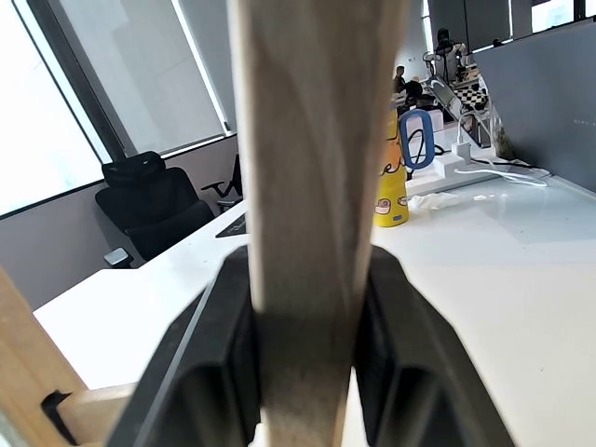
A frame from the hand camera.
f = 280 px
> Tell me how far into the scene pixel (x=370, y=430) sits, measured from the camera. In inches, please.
That's 2.5 in.
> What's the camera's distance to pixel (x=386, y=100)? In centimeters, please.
I'd estimate 5.0 cm.
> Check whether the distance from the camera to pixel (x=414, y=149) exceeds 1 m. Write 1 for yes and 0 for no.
0
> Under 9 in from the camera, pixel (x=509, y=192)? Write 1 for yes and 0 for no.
0
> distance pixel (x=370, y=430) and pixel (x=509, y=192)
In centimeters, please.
That's roughly 53.4 cm.
